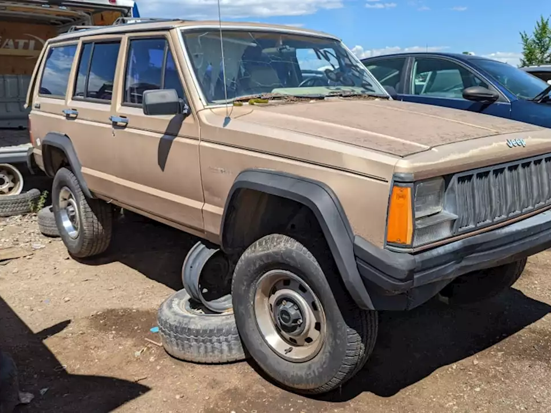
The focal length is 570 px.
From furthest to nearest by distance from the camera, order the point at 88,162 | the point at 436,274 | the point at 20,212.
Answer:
1. the point at 20,212
2. the point at 88,162
3. the point at 436,274

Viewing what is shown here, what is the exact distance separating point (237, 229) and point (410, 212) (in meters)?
1.26

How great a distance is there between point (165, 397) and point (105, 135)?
222 centimetres

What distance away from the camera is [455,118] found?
3515mm

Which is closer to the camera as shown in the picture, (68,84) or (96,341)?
(96,341)

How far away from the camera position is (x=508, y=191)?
119 inches

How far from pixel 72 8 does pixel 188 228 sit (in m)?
5.48

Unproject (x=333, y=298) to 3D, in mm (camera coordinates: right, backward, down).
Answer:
(293, -2874, 464)

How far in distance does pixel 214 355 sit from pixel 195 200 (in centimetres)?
99

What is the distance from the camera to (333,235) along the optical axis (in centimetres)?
269

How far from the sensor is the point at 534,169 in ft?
10.5

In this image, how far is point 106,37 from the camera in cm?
479

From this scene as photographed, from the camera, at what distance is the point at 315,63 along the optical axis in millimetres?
4369

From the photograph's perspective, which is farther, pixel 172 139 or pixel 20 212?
pixel 20 212

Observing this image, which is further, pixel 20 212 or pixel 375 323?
pixel 20 212

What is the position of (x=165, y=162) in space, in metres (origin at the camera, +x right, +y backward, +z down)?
(-0.74, -3.93, -0.30)

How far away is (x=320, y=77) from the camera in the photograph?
428 cm

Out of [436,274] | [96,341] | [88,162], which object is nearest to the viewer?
[436,274]

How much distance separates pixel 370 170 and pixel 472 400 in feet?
4.81

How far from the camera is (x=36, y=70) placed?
6.10 m

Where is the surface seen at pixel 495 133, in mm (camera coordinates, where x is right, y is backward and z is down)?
(1243, -3168, -412)

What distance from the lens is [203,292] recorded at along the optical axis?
3986 mm

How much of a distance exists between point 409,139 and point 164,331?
6.50 ft
